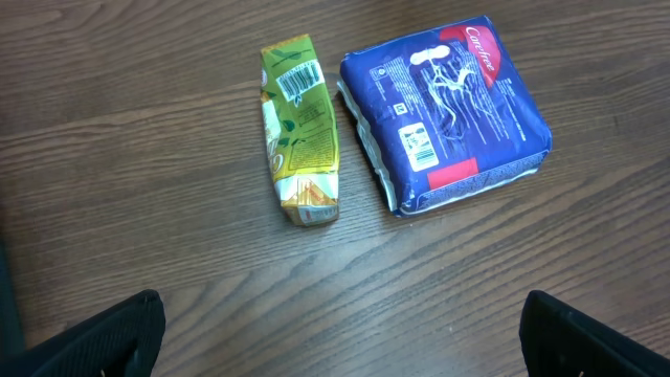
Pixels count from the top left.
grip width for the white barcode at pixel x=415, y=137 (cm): 1.9
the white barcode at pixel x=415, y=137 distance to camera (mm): 236
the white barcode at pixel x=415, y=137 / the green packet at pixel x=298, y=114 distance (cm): 8.3
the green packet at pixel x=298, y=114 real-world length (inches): 5.4
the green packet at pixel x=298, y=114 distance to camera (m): 0.240
